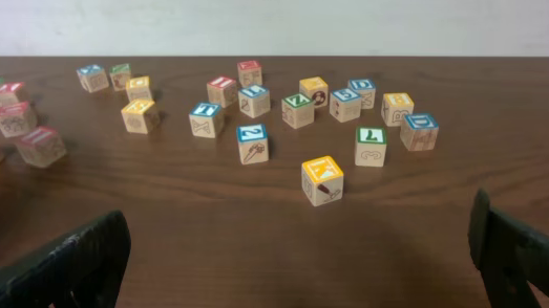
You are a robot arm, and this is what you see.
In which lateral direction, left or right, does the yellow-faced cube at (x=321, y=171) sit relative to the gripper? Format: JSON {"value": "right"}
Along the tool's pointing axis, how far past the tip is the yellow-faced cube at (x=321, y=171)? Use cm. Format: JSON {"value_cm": 19.0}
